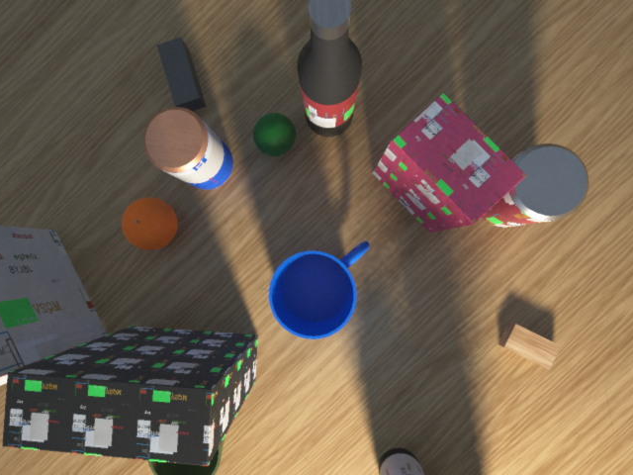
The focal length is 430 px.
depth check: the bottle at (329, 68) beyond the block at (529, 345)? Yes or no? no
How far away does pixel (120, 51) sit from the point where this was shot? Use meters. about 0.545 meters
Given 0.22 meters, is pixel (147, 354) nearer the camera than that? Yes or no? no
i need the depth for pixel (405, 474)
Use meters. about 0.457 meters
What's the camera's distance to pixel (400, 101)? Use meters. about 0.533 meters
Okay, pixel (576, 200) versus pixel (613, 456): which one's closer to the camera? pixel (576, 200)
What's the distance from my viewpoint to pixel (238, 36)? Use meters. about 0.541 meters
